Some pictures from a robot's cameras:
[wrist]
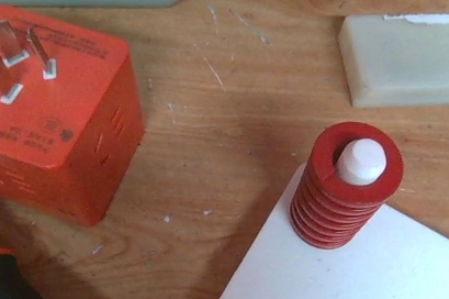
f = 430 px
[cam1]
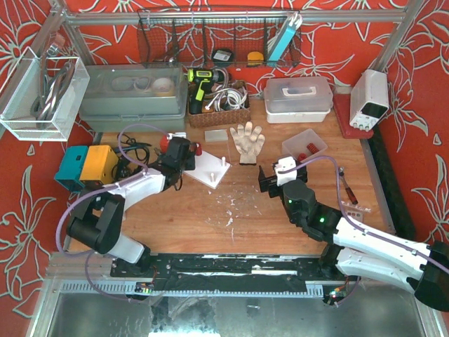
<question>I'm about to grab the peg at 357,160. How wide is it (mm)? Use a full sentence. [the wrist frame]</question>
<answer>The physical width of the peg at 357,160 comes out to 13 millimeters.</answer>
